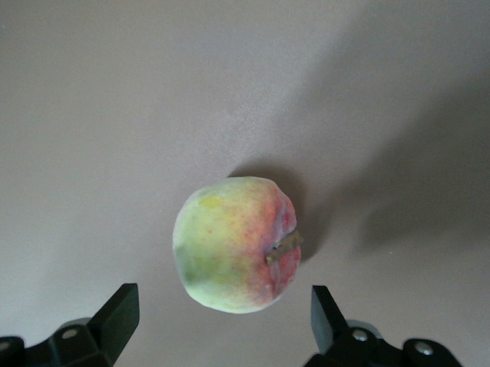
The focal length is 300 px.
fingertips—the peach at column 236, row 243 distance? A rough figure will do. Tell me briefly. Around 4 cm to the peach at column 236, row 243.
